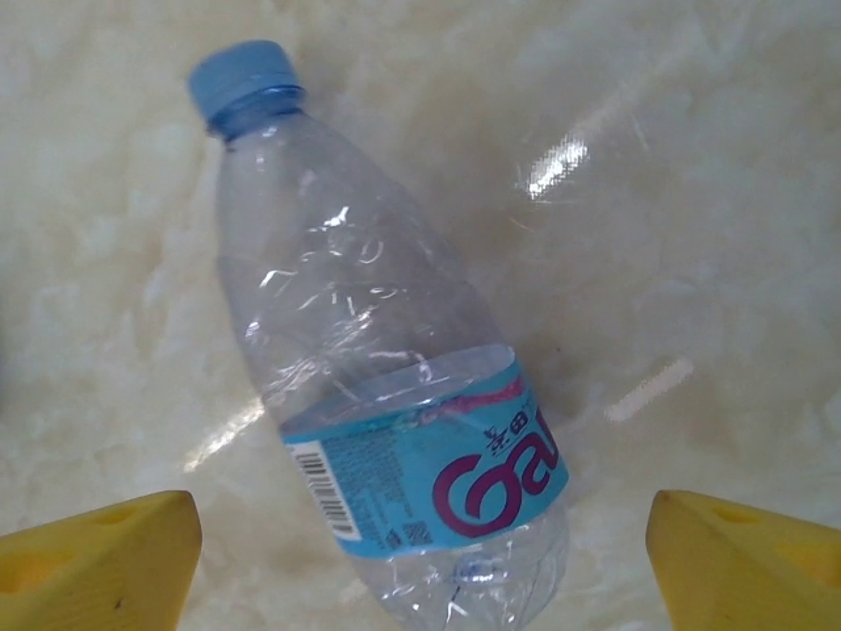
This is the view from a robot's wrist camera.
Input: What is the remaining forward travel for the fingers to reach the blue-labelled bottle seen at (392, 384)?
A) 1.3 centimetres B) 2.2 centimetres C) 6.1 centimetres D) 3.7 centimetres
Output: C
Input: In your own frame, how far and which ways do you need to move to touch the blue bottle cap seen at (250, 69)?
A) right by 4.7 centimetres, down by 7.3 centimetres, forward by 8.9 centimetres B) right by 4.7 centimetres, up by 7.3 centimetres, forward by 8.9 centimetres C) left by 4.7 centimetres, down by 7.3 centimetres, forward by 8.9 centimetres D) left by 4.7 centimetres, up by 7.3 centimetres, forward by 8.9 centimetres
Output: D
Input: how far sideways is the blue-labelled bottle seen at (392, 384) from the tool tip
Use cm.
Output: Left by 0.9 centimetres.
